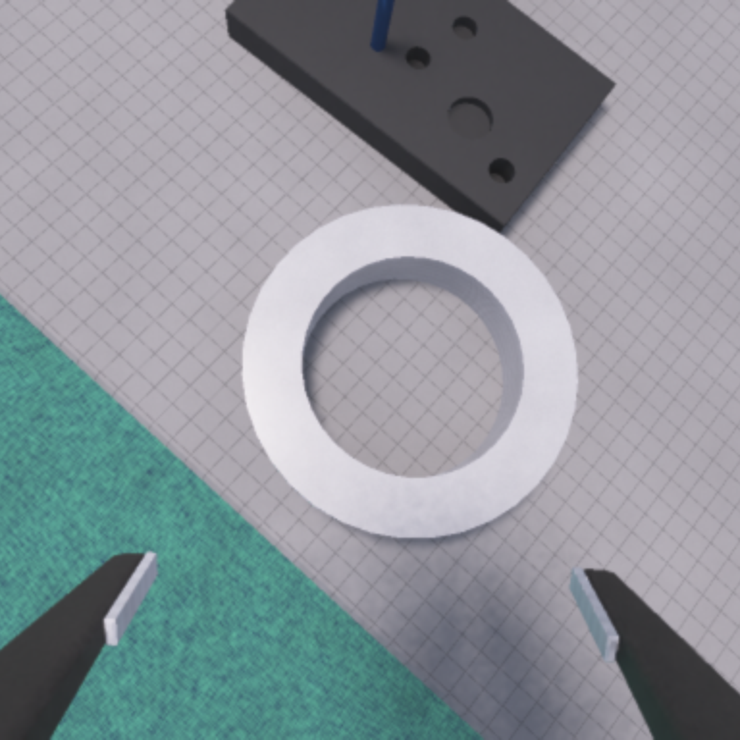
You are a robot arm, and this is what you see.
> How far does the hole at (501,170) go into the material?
around 12 mm
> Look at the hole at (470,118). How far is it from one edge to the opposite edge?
around 18 mm
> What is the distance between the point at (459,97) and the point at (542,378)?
around 114 mm
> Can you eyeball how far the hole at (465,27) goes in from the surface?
around 6 mm
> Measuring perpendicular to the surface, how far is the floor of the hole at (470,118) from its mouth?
around 4 mm
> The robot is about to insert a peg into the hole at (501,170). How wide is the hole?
around 10 mm
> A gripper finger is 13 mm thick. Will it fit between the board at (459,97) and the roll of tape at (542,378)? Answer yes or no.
no
